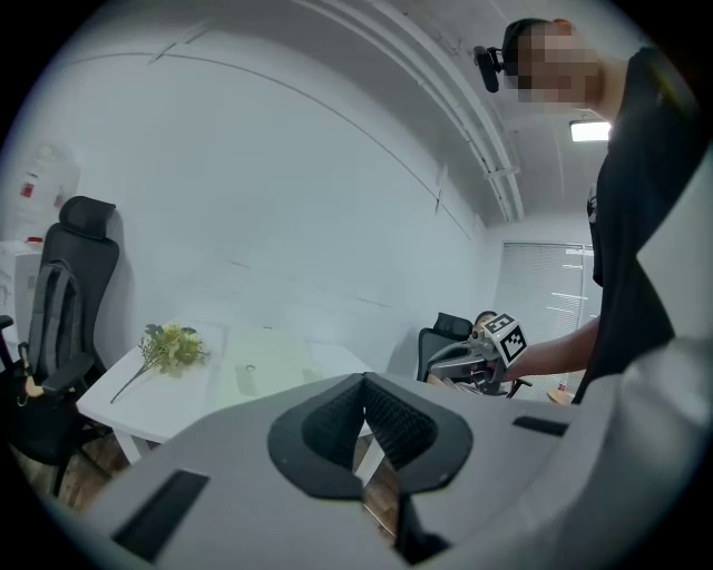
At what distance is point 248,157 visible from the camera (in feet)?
2.000

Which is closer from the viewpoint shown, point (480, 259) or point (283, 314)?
point (283, 314)

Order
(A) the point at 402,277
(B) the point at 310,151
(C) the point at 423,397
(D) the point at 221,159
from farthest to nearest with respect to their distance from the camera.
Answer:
(A) the point at 402,277 > (B) the point at 310,151 > (D) the point at 221,159 > (C) the point at 423,397

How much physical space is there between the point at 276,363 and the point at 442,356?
0.535 m

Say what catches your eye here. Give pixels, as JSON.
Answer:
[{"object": "table", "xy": [134, 395]}]

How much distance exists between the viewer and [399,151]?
1.085 metres

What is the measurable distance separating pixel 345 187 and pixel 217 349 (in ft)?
3.288

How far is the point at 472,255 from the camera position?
187.3 centimetres

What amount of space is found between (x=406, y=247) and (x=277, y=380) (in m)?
1.128

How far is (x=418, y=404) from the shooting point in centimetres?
6.6

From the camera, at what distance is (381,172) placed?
1018 millimetres

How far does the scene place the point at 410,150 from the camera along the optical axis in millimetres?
1149

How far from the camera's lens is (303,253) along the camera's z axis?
827 mm

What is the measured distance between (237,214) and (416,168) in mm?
1345

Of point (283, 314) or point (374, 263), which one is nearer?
point (283, 314)

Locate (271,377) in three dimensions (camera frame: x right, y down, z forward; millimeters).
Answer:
(-268, 287, 450)

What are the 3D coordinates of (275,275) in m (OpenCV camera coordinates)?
(-0.398, -0.050, 0.768)

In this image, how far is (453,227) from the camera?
1.560m
